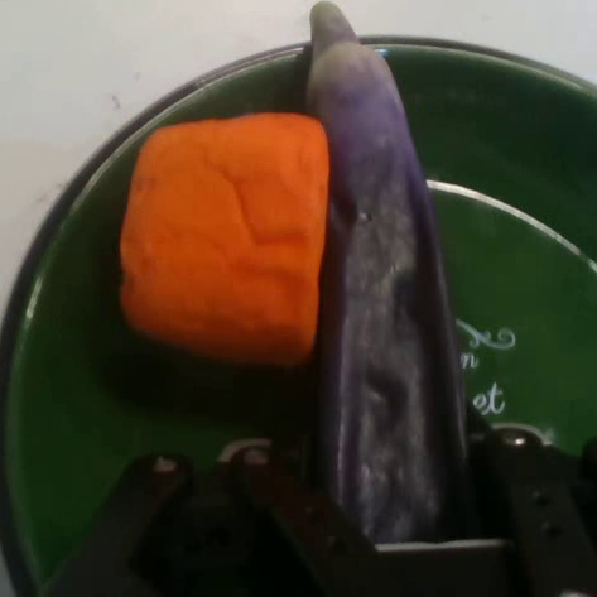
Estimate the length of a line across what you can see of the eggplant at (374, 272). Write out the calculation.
Actual size ≈ 2.6 cm
Endpoints: (322, 274), (443, 270)
Size in pixels = √((443 - 322)² + (274 - 270)²) = 121 px
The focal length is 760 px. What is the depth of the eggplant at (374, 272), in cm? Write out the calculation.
Distance from the camera = focal length · actual size / size in pixels = 760 · 2.6 / 121 = 16.3 cm
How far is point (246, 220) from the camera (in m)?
0.162
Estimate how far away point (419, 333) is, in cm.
15.9
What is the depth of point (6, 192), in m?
0.231
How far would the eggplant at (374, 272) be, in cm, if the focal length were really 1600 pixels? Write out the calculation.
Distance from the camera = focal length · actual size / size in pixels = 1600 · 2.6 / 121 = 34.4 cm
